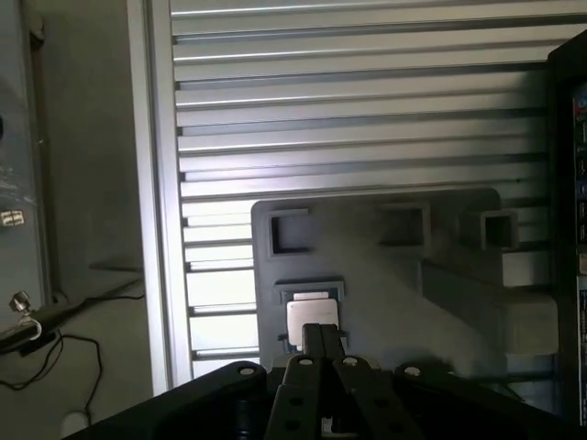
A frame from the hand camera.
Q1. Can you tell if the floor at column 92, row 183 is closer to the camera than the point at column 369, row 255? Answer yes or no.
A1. no

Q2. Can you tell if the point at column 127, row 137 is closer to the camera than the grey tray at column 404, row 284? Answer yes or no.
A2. no

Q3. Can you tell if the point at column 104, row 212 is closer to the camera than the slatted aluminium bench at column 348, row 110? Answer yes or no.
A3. no

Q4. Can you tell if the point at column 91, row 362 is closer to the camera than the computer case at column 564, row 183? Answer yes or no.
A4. no

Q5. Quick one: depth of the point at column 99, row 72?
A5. approximately 112.2 cm

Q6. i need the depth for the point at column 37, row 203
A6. approximately 103.8 cm

